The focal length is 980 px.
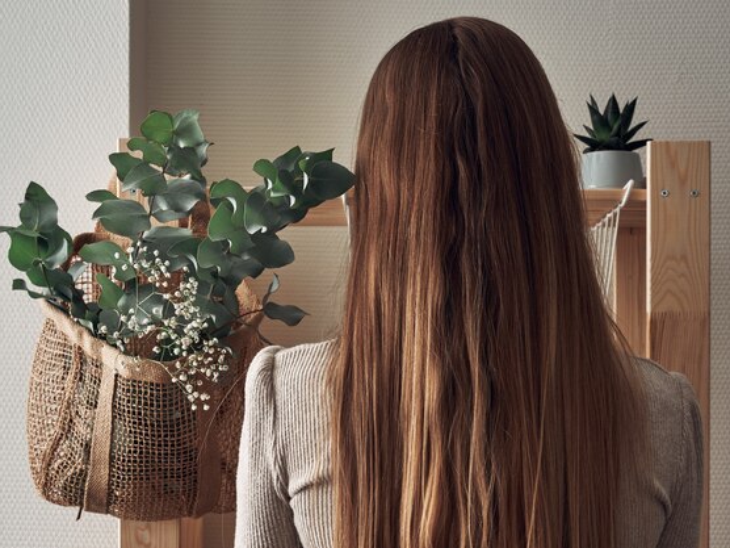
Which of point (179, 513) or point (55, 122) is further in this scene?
point (55, 122)

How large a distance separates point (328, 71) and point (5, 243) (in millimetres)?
635

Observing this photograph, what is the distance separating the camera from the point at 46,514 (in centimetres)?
149

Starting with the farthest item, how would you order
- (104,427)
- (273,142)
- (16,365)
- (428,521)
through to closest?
(273,142), (16,365), (104,427), (428,521)

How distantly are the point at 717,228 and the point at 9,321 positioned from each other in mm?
1190

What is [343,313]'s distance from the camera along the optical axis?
0.88 metres

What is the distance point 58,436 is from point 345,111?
83 cm

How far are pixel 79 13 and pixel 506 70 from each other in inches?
34.6

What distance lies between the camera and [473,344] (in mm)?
817

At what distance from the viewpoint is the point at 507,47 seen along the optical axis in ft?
2.84

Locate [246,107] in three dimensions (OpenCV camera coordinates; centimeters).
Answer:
(-21, -30, 174)

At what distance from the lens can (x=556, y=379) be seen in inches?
32.6

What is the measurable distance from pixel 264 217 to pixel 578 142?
875 mm

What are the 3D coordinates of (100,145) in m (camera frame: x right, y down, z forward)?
(-0.41, -0.20, 1.49)

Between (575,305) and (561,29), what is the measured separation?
1.02 m

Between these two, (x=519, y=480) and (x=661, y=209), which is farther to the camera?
(x=661, y=209)

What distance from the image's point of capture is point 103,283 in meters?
1.10

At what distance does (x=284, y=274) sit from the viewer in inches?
68.3

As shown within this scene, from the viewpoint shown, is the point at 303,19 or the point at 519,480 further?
the point at 303,19

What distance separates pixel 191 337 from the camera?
3.64ft

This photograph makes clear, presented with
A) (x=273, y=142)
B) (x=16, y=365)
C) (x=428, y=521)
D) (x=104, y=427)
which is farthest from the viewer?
(x=273, y=142)

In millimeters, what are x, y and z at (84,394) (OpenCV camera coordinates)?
(-331, 143, 1146)

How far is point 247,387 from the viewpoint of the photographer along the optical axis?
908 millimetres
